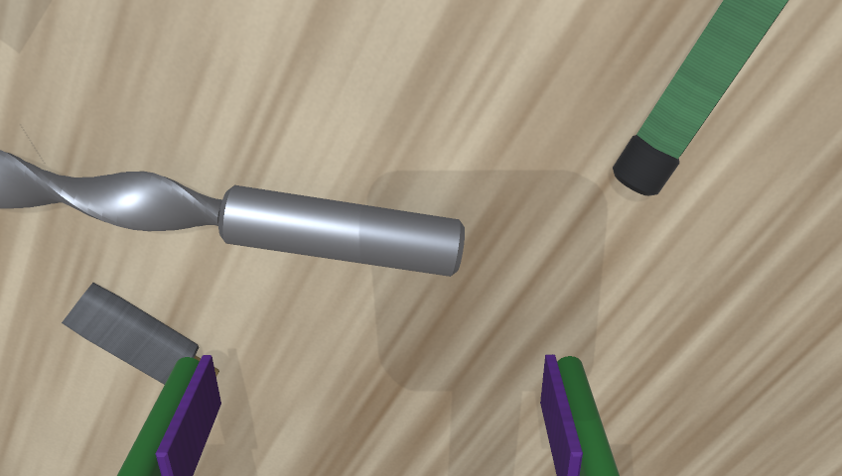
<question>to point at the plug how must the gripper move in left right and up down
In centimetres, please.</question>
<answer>The move is 5.5 cm left and 0.7 cm up.</answer>
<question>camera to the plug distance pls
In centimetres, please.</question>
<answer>Depth: 14.2 cm.</answer>
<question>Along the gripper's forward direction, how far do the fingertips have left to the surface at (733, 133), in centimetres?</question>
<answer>The surface at (733, 133): 1.1 cm.</answer>
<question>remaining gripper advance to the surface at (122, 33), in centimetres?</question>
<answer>Roughly 1.1 cm ahead of the tips.</answer>
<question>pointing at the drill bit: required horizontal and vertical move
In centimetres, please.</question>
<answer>The move is 2.4 cm left and 3.8 cm up.</answer>
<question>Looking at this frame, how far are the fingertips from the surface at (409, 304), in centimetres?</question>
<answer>roughly 1.7 cm</answer>
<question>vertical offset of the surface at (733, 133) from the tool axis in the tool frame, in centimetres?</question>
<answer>Move 5.1 cm up.</answer>
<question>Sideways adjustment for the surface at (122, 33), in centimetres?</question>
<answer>4.4 cm left, roughly.</answer>
